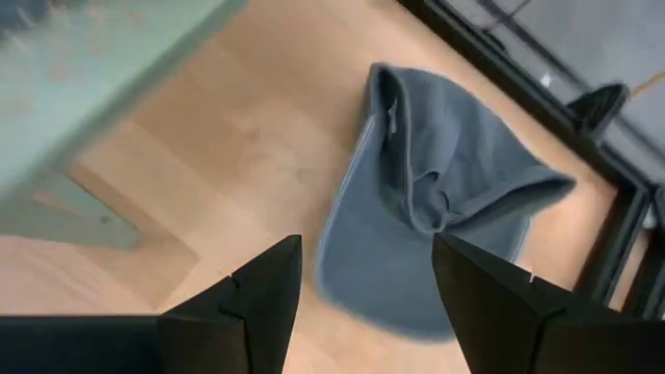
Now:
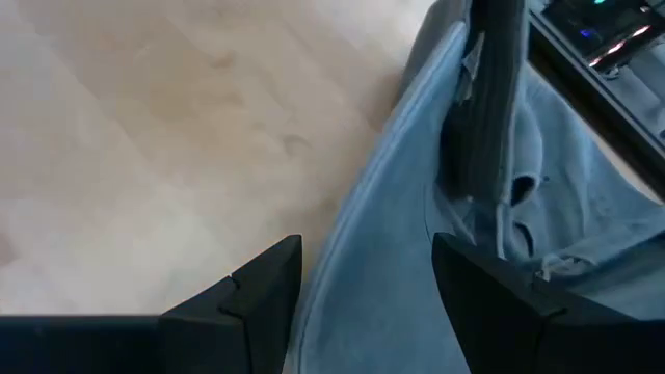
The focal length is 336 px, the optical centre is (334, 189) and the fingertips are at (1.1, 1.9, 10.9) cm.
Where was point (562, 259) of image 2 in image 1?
[455, 214]
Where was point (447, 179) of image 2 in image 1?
[389, 178]
